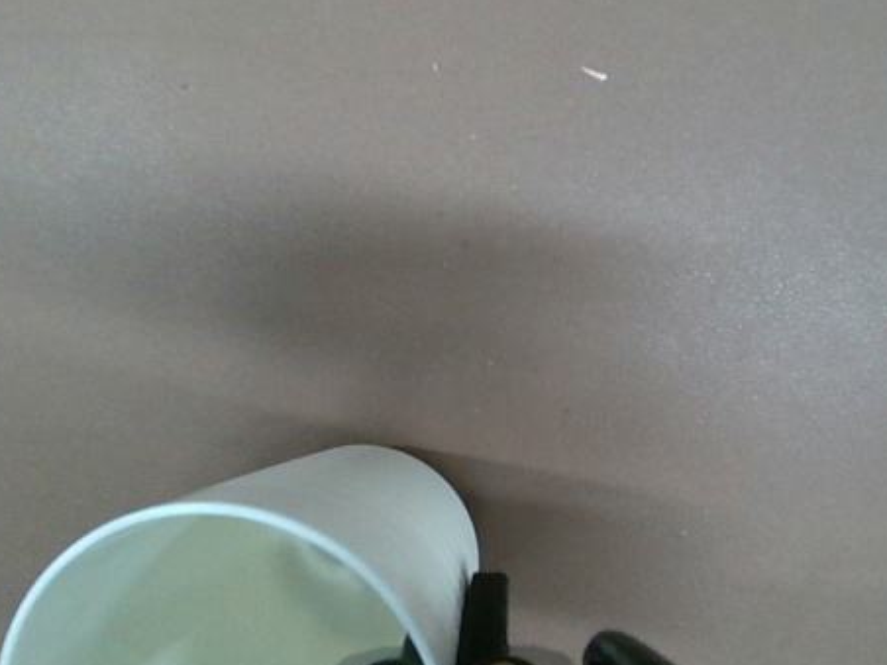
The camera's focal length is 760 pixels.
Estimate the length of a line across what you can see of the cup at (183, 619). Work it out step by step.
Real size: about 7.6 cm
Opposite edges: (10, 626), (459, 608)
Size in pixels = sqrt((459 - 10)^2 + (626 - 608)^2) = 449 px
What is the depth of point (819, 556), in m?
0.19
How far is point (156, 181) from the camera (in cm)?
19.5
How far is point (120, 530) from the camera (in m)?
0.13
